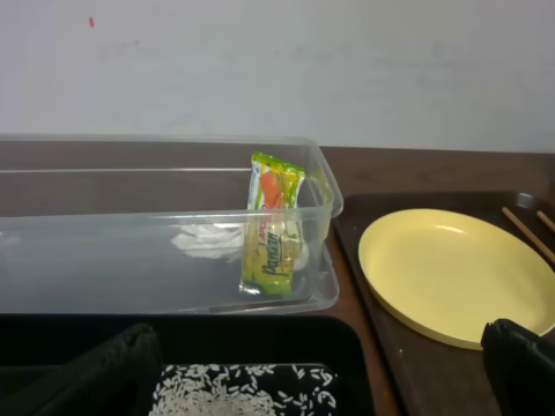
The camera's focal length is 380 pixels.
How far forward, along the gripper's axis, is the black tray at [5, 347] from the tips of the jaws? ~10.5 cm
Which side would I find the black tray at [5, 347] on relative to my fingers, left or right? left
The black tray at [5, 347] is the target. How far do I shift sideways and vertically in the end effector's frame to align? left by 20.3 cm, down by 11.4 cm
